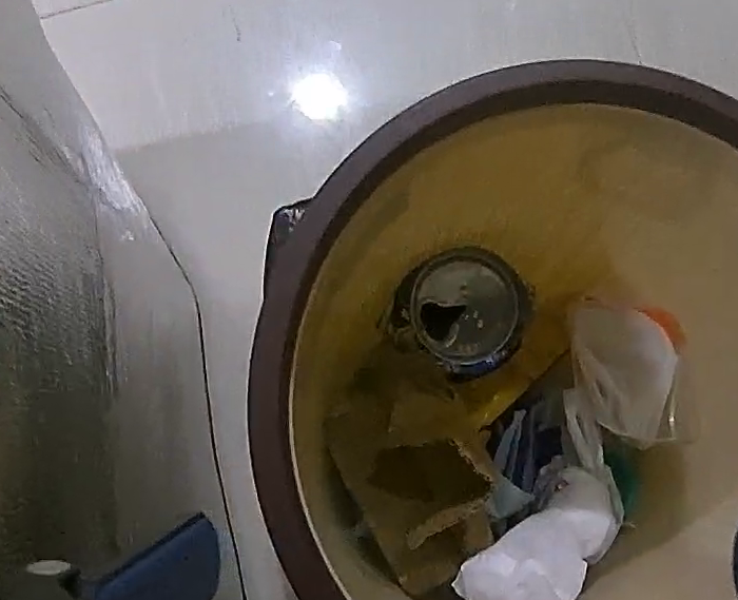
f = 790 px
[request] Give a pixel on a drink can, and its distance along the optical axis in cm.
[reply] (463, 312), 39.2 cm
